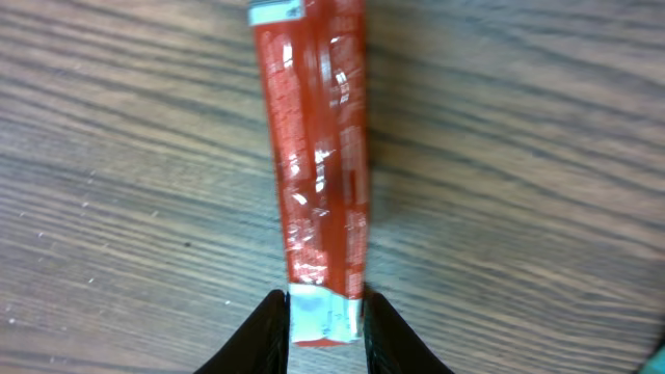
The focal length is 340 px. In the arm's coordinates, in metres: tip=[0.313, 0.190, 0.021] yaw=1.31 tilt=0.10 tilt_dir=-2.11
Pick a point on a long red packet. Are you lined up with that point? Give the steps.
Long red packet: at (308, 30)
Spot straight below the gripper: (333, 277)
Error right in the image ≈ -0.008 m
Error up in the image ≈ 0.072 m
Image right, in the arm's axes = (cos(yaw), sin(yaw)) = (cos(1.31), sin(1.31)) = (0.258, 0.966)
Image up, in the arm's axes = (-sin(yaw), cos(yaw)) = (-0.966, 0.258)
Move = error right × image right + error up × image up = -0.008 × (0.258, 0.966) + 0.072 × (-0.966, 0.258) = (-0.072, 0.011) m
Goal = tip + move = (0.313, 0.190) + (-0.072, 0.011) = (0.241, 0.201) m
Length of the move = √((-0.072)² + 0.011²) = 0.073 m
Lined up (within 0.02 m)? 0.073 ≥ 0.02, so no
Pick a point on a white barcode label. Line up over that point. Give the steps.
White barcode label: at (324, 312)
Spot straight below the gripper: (333, 277)
Error right in the image ≈ -0.002 m
Error up in the image ≈ -0.012 m
Image right, in the arm's axes = (cos(yaw), sin(yaw)) = (cos(1.31), sin(1.31)) = (0.258, 0.966)
Image up, in the arm's axes = (-sin(yaw), cos(yaw)) = (-0.966, 0.258)
Move = error right × image right + error up × image up = -0.002 × (0.258, 0.966) + (-0.012) × (-0.966, 0.258) = (0.011, -0.005) m
Goal = tip + move = (0.313, 0.190) + (0.011, -0.005) = (0.324, 0.185) m
Length of the move = √(0.011² + (-0.005)²) = 0.012 m
Lined up before moving (within 0.02 m)? 0.012 < 0.02, so yes
